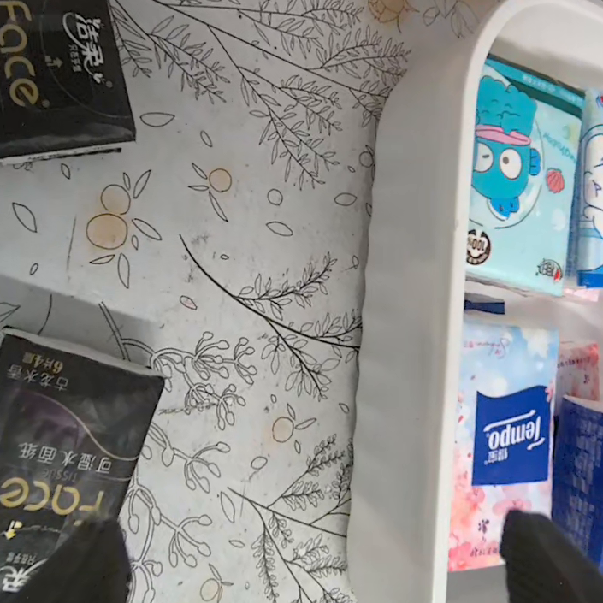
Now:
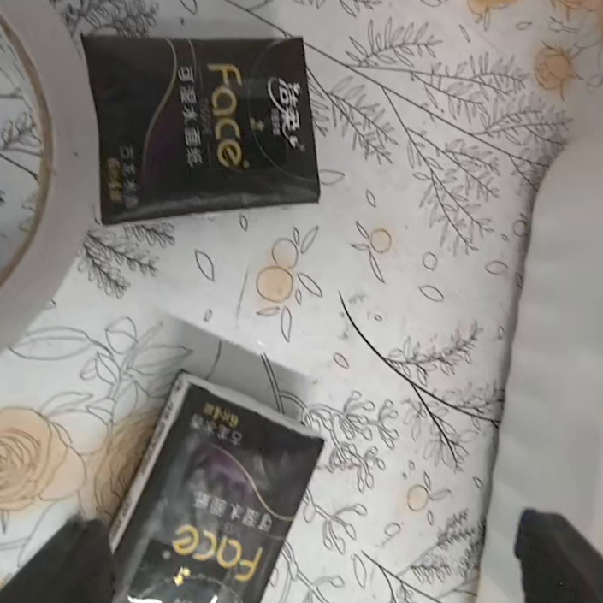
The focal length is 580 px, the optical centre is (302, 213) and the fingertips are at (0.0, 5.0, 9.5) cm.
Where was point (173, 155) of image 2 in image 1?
out of view
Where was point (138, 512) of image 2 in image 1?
out of view
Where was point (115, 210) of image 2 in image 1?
out of view
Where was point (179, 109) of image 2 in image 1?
out of view
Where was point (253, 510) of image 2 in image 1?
[89, 454]
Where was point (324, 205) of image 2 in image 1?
[152, 147]
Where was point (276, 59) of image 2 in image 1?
out of view
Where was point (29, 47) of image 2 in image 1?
out of view
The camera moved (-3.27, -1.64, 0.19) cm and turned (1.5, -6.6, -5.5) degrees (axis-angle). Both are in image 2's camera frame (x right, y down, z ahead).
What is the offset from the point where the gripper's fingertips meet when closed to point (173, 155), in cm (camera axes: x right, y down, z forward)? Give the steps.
In image 1: out of view, so can't triangulate
Depth ≈ 15.4 cm
Right of the camera = (x - centre x) · depth / focal length = (173 - 302) · 15.4 / 580 = -3.4 cm
Down from the camera = (y - centre y) · depth / focal length = (155 - 213) · 15.4 / 580 = -1.5 cm
From the fingertips = (right, down, depth) - fingertips = (-3.4, -1.5, 15.4) - (0.0, 5.0, 9.5) = (-3.4, -6.5, 5.9) cm
Would closing now pinch that exact spot? no
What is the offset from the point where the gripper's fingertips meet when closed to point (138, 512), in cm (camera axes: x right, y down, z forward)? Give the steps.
In image 1: out of view, so can't triangulate
Depth ≈ 15.3 cm
Right of the camera ≈ -4.4 cm
Down from the camera ≈ 7.4 cm
From the fingertips = (right, down, depth) - fingertips = (-4.4, 7.4, 15.3) - (0.0, 5.0, 9.5) = (-4.4, 2.4, 5.8) cm
Would closing now pinch that exact spot? no
